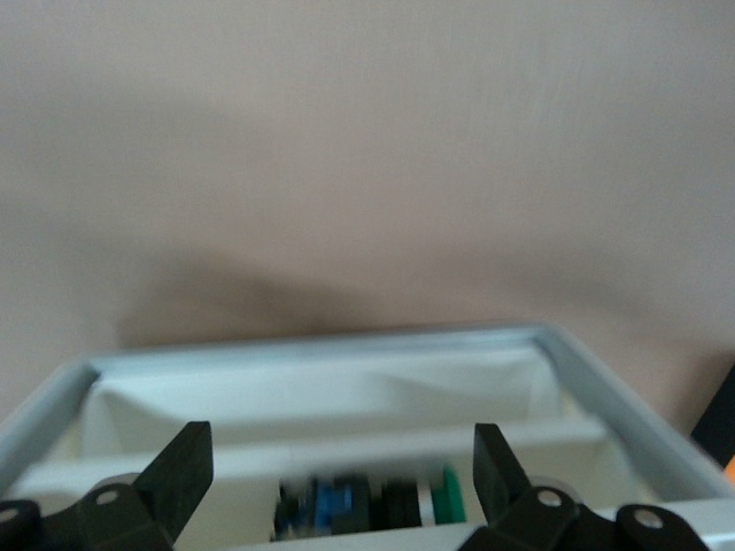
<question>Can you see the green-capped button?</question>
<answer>Yes</answer>
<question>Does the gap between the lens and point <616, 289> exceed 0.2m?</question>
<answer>Yes</answer>
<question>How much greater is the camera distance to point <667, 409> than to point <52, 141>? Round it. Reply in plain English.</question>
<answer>Around 0.09m, I think.</answer>
